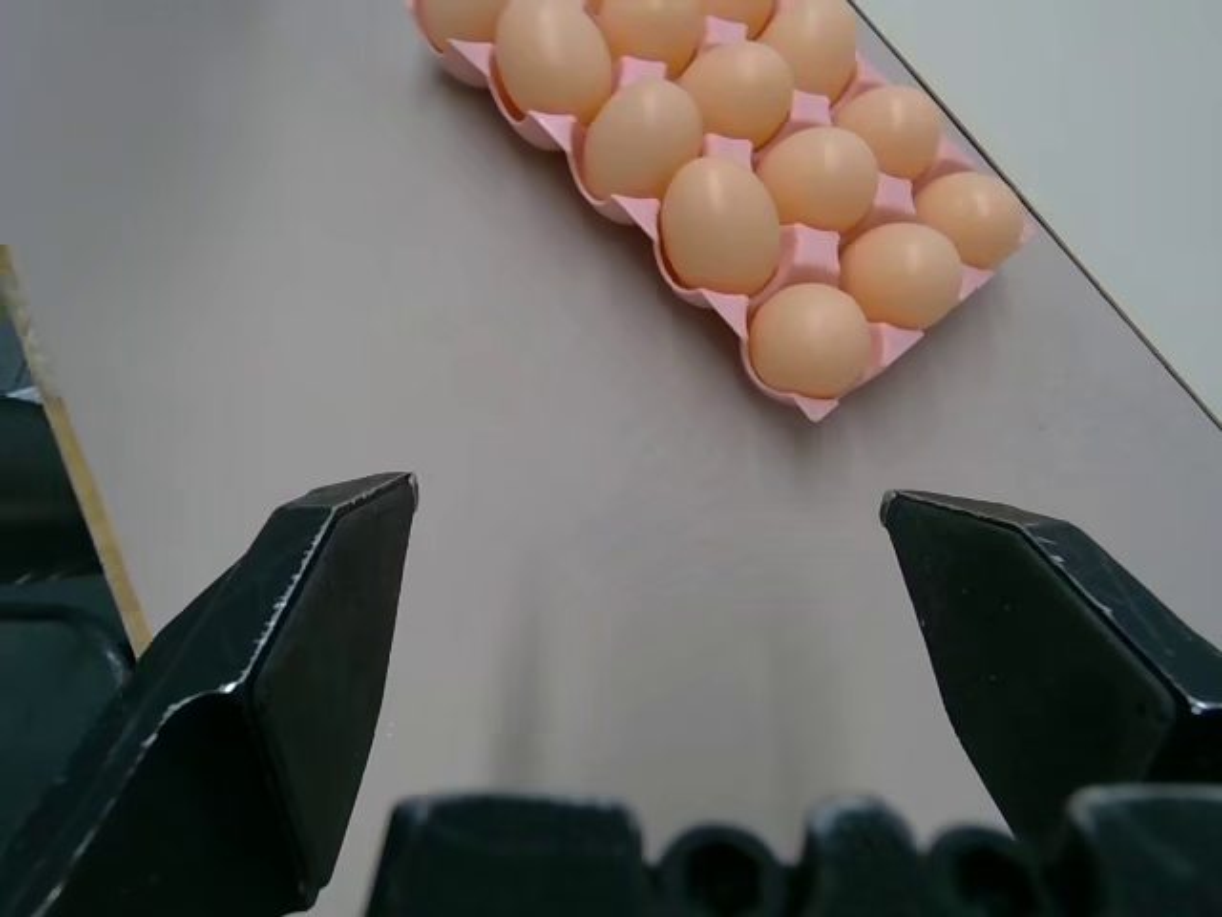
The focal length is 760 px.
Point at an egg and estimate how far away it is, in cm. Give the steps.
Pixel: (718, 211)
Endpoints: (720, 159), (720, 291)
Size in the image = 291 - 159 = 132 px
Real size ≈ 4.4 cm
Depth = focal length × real size / size in the image = 760 × 4.4 / 132 = 25.3 cm
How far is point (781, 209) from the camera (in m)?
0.264
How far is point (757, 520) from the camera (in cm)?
24.5
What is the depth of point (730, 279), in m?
0.247
